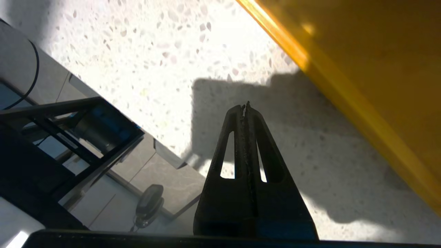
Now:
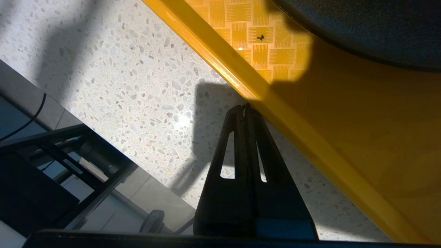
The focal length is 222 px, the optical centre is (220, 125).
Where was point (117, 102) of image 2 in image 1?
[104, 41]
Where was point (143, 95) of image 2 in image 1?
[134, 30]
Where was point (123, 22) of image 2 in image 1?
out of view
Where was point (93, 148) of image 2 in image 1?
[89, 126]
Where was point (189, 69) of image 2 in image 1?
out of view
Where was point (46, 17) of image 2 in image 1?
out of view
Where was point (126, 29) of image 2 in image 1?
out of view
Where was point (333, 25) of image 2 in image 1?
out of view
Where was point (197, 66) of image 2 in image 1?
out of view
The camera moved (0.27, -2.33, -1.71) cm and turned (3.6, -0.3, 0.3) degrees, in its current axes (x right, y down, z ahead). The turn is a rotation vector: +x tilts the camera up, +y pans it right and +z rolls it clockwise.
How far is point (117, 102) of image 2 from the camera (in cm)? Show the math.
Match in image 1: (104, 41)
Lens distortion: small
Corrected for the turn = (104, 41) rotated by (-3.6, 0.3, -0.3) degrees = (108, 57)
Parallax in y = 57 - 102 = -45 px
Pixels from centre = 57 - 125 = -68 px
Depth = (focal length · move down - pixels from centre · move ahead) / parallax = (222 · (-2.33) - (-68) · (-1.71)) / (-45) = (-517.26 - 116.28) / (-45) = -633.54 / (-45) = 14.1 cm
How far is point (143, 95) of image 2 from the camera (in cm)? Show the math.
Match in image 1: (134, 30)
Lens distortion: small
Corrected for the turn = (134, 30) rotated by (-3.6, 0.3, -0.3) degrees = (137, 47)
Parallax in y = 47 - 95 = -48 px
Pixels from centre = 47 - 125 = -78 px
Depth = (focal length · move down - pixels from centre · move ahead) / parallax = (222 · (-2.33) - (-78) · (-1.71)) / (-48) = (-517.26 - 133.38) / (-48) = -650.64 / (-48) = 13.6 cm
